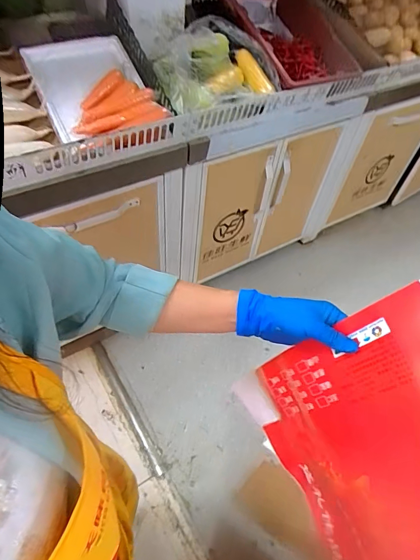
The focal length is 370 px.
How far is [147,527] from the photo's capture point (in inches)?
47.56

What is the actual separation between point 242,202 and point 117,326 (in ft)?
3.583

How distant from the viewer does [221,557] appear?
116.7 centimetres

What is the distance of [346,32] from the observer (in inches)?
54.76

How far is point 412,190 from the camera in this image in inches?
90.27

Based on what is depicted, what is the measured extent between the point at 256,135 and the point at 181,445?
3.626 ft

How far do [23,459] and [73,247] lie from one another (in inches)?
8.17

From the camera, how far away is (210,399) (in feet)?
4.621

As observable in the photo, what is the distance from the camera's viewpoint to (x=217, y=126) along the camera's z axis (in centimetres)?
109.5

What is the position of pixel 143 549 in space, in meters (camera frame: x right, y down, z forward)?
(-0.210, 0.857, 1.186)

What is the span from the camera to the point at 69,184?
37.91 inches

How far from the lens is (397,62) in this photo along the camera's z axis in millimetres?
1400

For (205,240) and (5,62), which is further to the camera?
(205,240)

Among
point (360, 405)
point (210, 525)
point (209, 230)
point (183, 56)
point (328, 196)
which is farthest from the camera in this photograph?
point (328, 196)

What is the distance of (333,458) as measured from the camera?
1.516ft

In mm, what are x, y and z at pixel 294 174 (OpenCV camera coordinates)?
(340, -422, 1494)

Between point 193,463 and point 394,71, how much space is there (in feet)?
5.287

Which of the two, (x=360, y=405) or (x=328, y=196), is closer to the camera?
(x=360, y=405)

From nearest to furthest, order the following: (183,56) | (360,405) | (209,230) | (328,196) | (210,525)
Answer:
(360,405)
(183,56)
(210,525)
(209,230)
(328,196)

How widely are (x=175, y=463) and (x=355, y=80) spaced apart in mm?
1455

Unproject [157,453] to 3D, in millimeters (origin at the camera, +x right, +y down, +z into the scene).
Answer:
(-188, 620, 1334)

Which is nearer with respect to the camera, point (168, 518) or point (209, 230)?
point (168, 518)

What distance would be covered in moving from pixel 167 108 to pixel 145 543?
4.343ft
